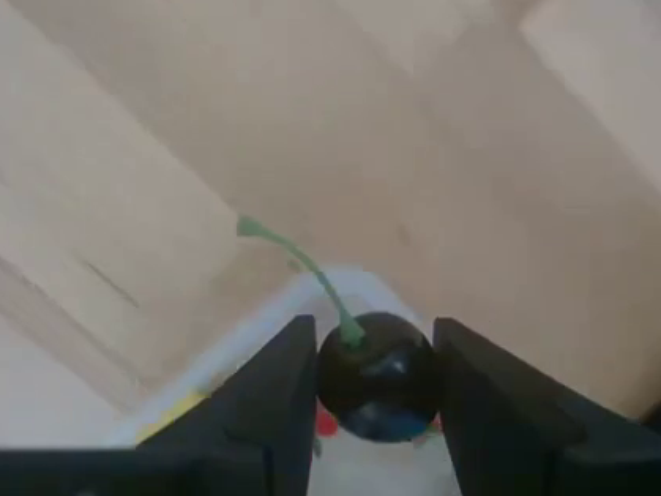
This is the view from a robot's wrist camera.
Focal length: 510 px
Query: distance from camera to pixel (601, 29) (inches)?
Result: Around 8.6 inches.
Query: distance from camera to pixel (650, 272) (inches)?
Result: Around 9.6 inches.
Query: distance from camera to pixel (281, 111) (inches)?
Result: Around 8.9 inches.
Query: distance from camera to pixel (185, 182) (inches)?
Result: Around 9.2 inches.
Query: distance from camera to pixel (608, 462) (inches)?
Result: Around 1.7 inches.
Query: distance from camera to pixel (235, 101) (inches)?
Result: Around 8.9 inches.
